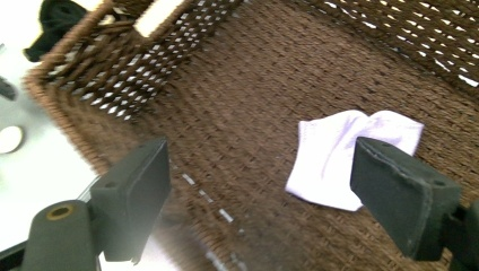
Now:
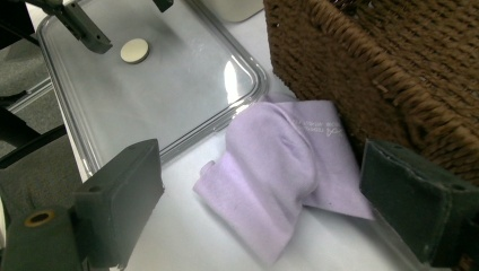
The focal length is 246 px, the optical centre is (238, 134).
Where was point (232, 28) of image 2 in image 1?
hidden
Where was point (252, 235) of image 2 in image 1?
out of view
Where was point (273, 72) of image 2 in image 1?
hidden
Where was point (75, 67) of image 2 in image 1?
out of view
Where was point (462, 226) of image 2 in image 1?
on the gripper
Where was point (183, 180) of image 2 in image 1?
hidden
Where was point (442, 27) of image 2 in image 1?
[260, 61]
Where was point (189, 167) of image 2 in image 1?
hidden
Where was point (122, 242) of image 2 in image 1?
on the gripper
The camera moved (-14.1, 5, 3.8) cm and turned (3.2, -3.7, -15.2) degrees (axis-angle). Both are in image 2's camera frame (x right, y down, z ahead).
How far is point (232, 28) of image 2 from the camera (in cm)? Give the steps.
In image 1: hidden, so can't triangulate
Depth ≈ 28.9 cm
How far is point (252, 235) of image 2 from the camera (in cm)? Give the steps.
In image 1: out of view, so can't triangulate
Depth ≈ 19.3 cm
